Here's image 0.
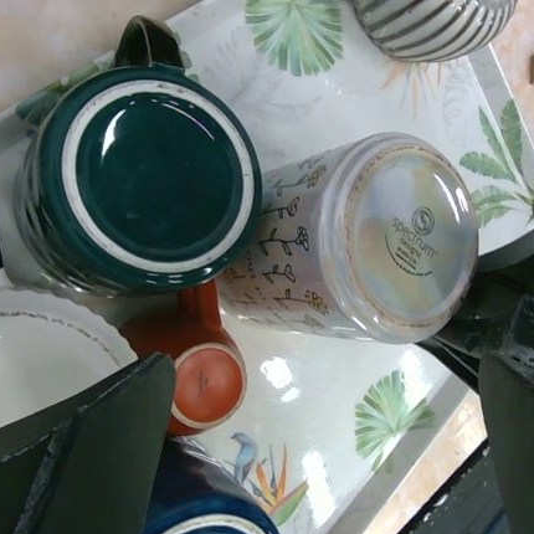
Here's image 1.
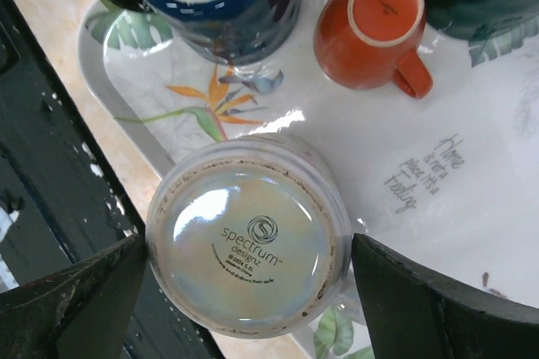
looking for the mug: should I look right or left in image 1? right
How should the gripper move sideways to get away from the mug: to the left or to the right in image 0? right
